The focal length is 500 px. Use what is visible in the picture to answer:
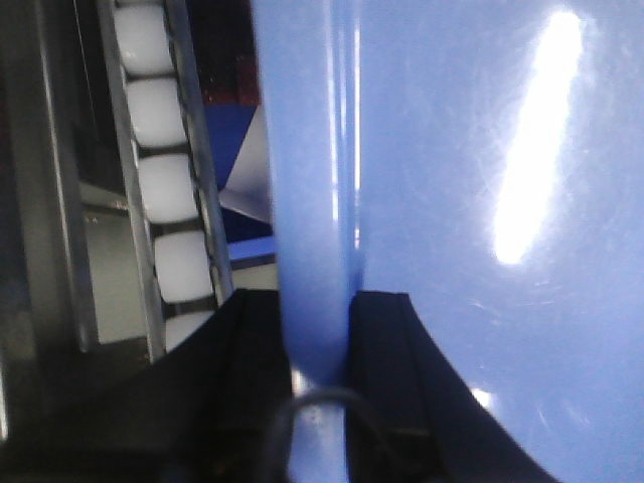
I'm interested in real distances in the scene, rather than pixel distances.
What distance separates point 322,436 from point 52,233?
164mm

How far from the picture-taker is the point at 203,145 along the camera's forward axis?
233 millimetres

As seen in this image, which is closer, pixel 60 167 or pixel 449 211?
pixel 449 211

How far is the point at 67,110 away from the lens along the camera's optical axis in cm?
23.3

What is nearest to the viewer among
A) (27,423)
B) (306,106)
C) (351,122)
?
(306,106)

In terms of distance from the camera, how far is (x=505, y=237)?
14.9cm

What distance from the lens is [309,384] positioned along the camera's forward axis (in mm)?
97

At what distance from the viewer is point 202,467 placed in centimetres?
6.5

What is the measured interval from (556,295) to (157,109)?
0.592ft

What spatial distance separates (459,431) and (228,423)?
0.032m

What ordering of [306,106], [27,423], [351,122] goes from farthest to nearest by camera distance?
[27,423]
[351,122]
[306,106]

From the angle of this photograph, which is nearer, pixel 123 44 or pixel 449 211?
pixel 449 211

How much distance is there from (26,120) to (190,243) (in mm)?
90

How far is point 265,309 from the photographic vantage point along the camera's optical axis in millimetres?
103

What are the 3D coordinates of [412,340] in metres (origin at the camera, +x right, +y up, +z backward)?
(0.019, -0.022, -0.092)

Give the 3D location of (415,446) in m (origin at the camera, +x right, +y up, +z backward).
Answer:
(0.014, -0.030, -0.066)

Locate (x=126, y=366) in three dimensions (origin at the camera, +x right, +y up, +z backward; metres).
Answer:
(-0.085, -0.068, -0.233)

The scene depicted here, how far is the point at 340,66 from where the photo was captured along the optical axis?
8.9 centimetres

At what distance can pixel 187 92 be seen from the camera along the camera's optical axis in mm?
234

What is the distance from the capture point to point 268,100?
8.9 cm

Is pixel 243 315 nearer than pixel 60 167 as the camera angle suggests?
Yes

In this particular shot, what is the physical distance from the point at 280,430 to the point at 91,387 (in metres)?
0.183

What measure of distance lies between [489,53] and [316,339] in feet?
0.295
